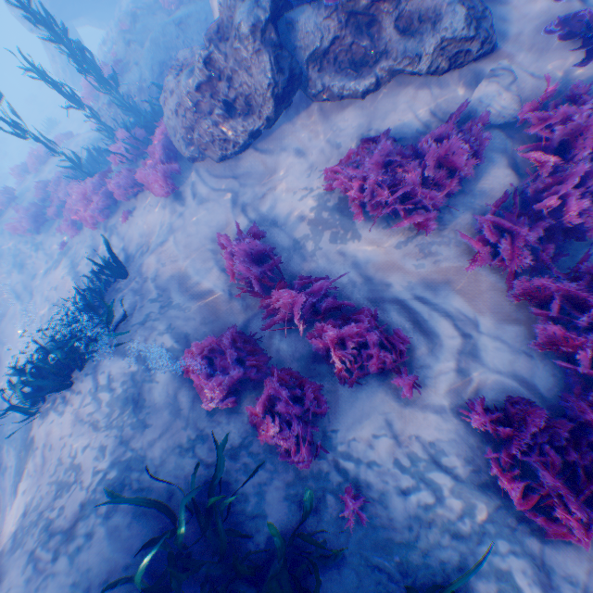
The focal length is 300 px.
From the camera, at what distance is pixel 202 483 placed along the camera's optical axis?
13.4ft

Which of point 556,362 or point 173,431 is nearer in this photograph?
point 556,362

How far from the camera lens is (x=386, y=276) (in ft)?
15.8

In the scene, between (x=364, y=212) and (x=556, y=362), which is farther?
(x=364, y=212)

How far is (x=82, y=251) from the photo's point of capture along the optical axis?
380 inches

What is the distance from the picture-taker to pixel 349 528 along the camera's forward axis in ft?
11.3

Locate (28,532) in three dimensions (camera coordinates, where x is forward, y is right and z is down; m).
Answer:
(4.21, -3.81, 3.35)

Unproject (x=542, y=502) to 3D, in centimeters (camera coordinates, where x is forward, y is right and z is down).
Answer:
(288, 239, 200)

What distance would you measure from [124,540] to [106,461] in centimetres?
123

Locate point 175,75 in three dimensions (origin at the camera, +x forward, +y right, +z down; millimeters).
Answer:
(7641, -3116, -5695)

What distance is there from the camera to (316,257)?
17.8ft

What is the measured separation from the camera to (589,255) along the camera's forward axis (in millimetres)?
4020

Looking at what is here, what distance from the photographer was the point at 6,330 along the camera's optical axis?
10.8 m

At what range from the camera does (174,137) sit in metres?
8.19

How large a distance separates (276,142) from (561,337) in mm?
6480

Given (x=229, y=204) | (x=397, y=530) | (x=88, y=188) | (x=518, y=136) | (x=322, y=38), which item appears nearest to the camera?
(x=397, y=530)

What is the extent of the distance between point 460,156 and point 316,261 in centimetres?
270

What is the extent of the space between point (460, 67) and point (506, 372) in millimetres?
4979

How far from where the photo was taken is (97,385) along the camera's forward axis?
541 cm

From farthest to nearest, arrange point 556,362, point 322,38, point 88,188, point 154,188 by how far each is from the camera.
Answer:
1. point 88,188
2. point 154,188
3. point 322,38
4. point 556,362

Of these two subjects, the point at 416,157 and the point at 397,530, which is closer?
the point at 397,530

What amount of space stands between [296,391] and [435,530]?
216 cm

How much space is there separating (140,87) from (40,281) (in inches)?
351
